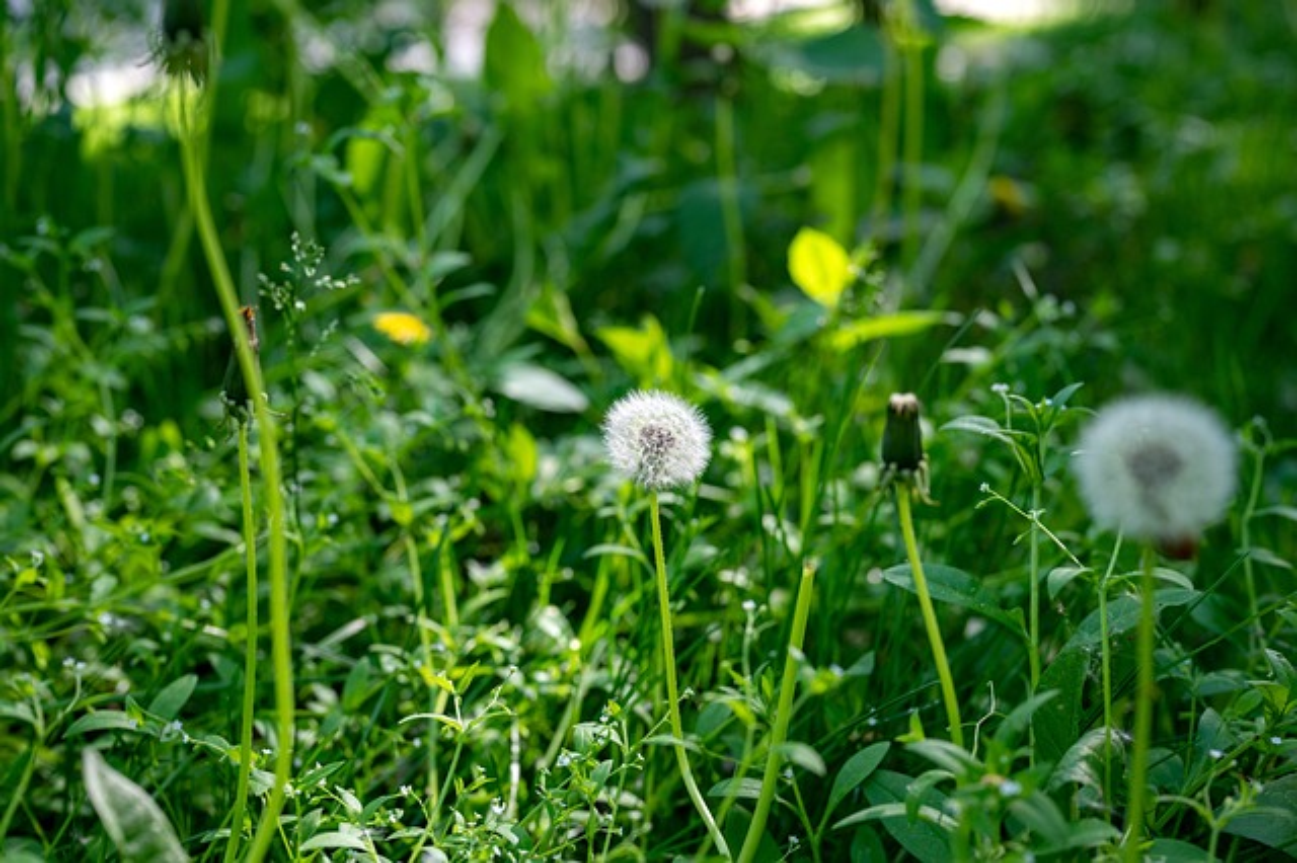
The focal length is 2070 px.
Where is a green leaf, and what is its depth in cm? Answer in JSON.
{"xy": [955, 590], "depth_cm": 74.4}
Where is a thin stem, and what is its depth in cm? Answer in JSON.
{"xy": [1107, 675], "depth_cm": 69.0}
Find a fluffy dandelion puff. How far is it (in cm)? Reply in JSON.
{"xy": [1156, 466], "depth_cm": 61.4}
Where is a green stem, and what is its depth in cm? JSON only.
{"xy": [669, 675], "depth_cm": 69.5}
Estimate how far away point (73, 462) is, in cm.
97.4
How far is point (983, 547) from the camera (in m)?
0.95
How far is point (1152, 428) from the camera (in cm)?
62.5
